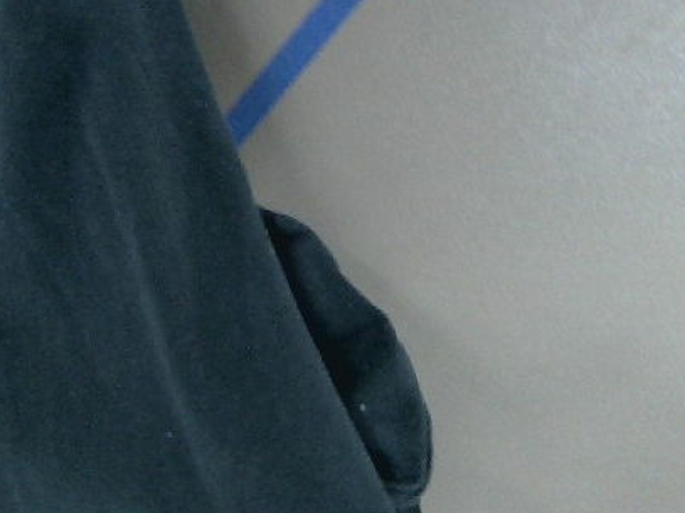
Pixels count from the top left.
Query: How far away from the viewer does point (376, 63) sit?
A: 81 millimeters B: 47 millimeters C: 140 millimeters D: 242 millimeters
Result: D
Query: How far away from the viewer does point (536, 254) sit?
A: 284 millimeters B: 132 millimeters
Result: A
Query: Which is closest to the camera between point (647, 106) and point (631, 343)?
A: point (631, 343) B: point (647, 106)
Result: B
